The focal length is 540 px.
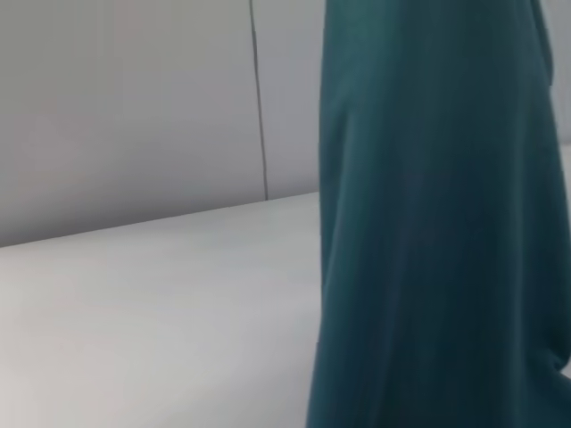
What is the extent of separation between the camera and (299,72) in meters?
0.767

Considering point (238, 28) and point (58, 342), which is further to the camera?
point (238, 28)

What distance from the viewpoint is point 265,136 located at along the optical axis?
2.549 feet

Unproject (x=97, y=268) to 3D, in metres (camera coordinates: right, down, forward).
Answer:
(-0.192, 0.052, 0.542)

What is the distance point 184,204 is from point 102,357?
0.397 meters

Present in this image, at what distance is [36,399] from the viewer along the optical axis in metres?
0.333

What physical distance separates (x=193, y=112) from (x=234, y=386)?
477 mm

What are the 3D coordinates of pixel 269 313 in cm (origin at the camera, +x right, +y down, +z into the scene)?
(-1.6, 7.6, 42.1)

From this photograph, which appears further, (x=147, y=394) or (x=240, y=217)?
(x=240, y=217)

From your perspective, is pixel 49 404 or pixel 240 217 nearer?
pixel 49 404

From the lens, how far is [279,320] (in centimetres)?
40.8

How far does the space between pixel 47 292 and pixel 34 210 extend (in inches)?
8.99

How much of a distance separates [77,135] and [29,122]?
5.4cm

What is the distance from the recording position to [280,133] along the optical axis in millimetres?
781

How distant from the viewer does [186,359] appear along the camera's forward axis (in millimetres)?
364

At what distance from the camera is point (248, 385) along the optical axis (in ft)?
1.084

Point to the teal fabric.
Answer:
(437, 223)

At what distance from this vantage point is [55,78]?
0.655 m
